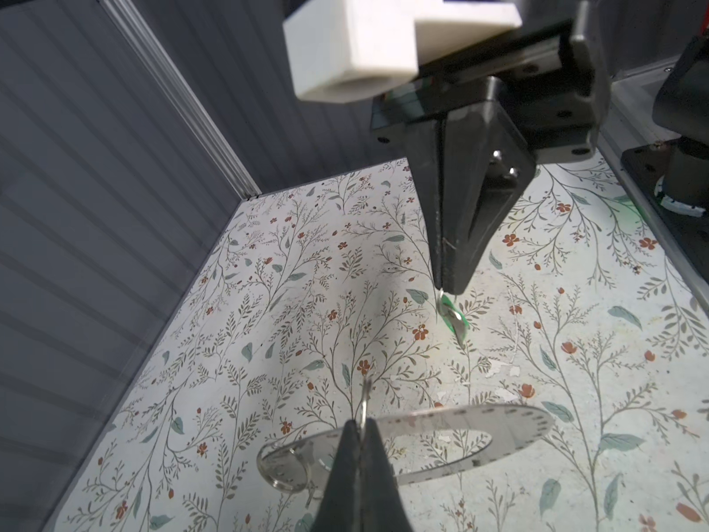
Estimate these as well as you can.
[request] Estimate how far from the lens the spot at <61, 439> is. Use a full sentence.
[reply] The z-distance from the camera to the spot at <61, 439> is 426 millimetres.
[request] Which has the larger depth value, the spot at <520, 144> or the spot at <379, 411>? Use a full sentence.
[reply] Depth comparison of the spot at <520, 144> and the spot at <379, 411>: the farther is the spot at <379, 411>.
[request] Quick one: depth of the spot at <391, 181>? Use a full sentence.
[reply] In this image, the depth of the spot at <391, 181> is roughly 561 millimetres.
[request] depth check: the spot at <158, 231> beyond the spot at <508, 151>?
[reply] Yes
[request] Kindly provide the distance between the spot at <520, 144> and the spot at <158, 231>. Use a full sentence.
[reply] A straight line from the spot at <520, 144> to the spot at <158, 231> would be 642 millimetres long.
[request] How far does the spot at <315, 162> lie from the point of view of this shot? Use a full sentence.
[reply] Seen from the camera, the spot at <315, 162> lies at a depth of 728 millimetres.
